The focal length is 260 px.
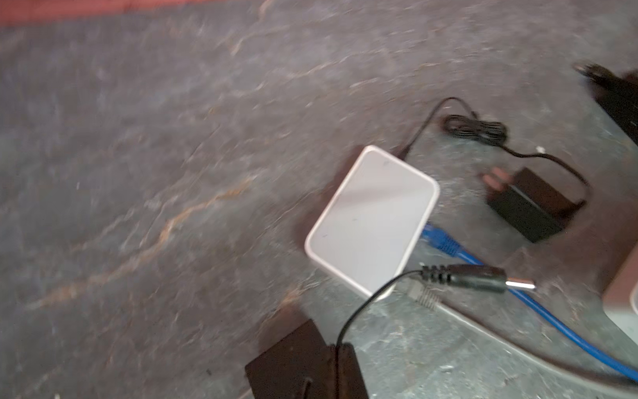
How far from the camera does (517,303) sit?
0.633 ft

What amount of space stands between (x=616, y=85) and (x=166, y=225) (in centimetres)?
44.8

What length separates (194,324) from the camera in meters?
0.194

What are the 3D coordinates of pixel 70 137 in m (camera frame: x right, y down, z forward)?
(-0.228, -0.052, 0.262)

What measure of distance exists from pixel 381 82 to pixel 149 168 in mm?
239

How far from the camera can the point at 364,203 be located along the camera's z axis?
20.6 centimetres

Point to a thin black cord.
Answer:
[370,300]

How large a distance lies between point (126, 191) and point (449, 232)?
27.9cm

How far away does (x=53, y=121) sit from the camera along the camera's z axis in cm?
27.0

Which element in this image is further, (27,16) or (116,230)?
(27,16)

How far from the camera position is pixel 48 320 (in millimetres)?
198

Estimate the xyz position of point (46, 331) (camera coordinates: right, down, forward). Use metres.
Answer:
(-0.190, 0.087, 0.195)

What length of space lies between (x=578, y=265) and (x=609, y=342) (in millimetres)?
54

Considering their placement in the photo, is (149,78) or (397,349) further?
(149,78)

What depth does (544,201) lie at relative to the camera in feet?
0.621

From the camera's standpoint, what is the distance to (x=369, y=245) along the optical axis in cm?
19.3

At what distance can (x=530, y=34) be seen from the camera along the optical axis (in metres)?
0.314

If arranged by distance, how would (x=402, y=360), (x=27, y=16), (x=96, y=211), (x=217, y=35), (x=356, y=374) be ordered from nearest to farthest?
(x=356, y=374), (x=402, y=360), (x=96, y=211), (x=217, y=35), (x=27, y=16)
